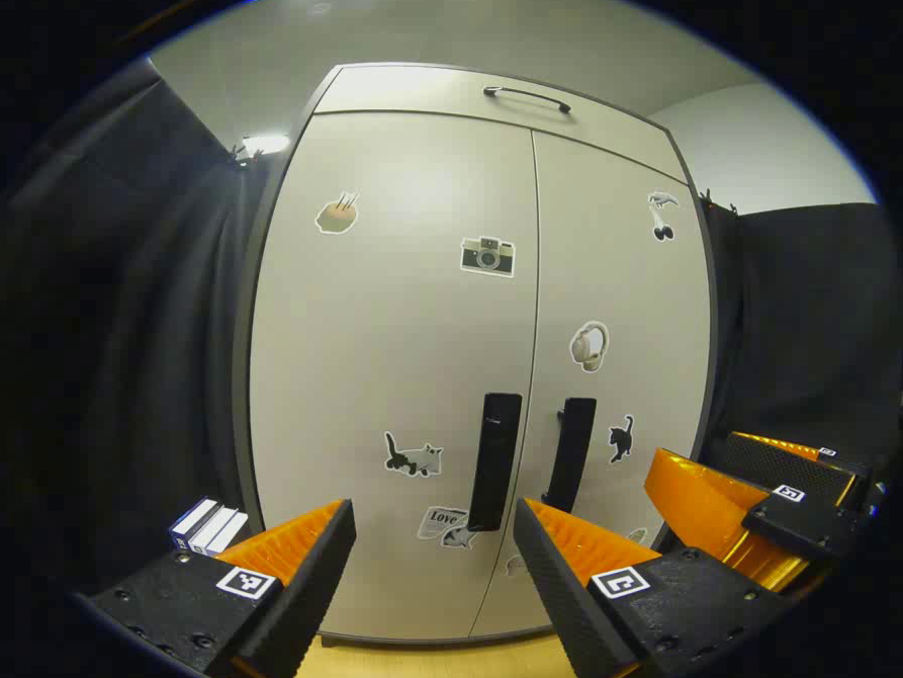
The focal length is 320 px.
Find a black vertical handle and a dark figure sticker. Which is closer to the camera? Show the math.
Black vertical handle: at (501, 414), depth ≈ 23.7 cm
Dark figure sticker: at (416, 461), depth ≈ 26.9 cm
Comparison: 23.7 < 26.9
Answer: black vertical handle
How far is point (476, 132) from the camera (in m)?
0.257
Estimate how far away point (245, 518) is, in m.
0.464
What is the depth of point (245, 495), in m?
0.251
